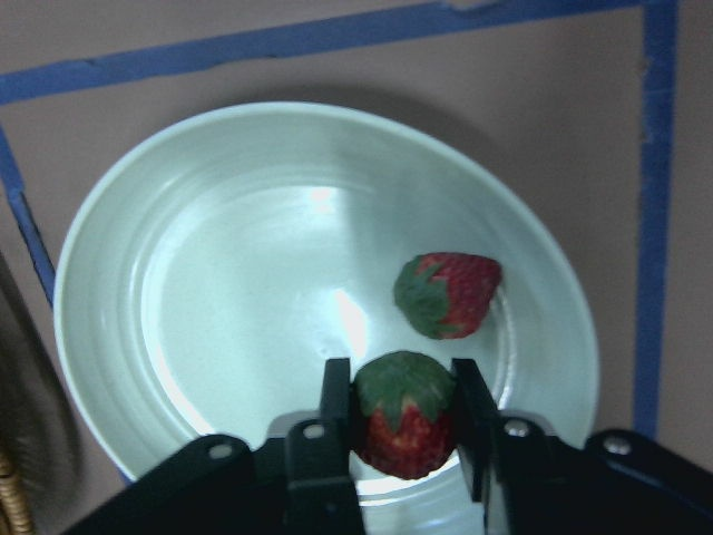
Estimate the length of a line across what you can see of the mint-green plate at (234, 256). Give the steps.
True size ~ 17.9 cm
Edge pixels: (55, 301), (568, 262)
Size in pixels = sqrt((568 - 55)**2 + (301 - 262)**2) = 514 px
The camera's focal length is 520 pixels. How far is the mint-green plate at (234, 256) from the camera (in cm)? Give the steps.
Distance from the camera = focal length * true size / size in pixels = 520 * 17.9 / 514 = 18.1 cm
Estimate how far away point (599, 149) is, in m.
0.174
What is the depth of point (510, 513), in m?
0.081
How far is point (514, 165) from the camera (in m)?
0.179
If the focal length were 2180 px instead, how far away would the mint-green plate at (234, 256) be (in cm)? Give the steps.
Distance from the camera = focal length * true size / size in pixels = 2180 * 17.9 / 514 = 75.9 cm
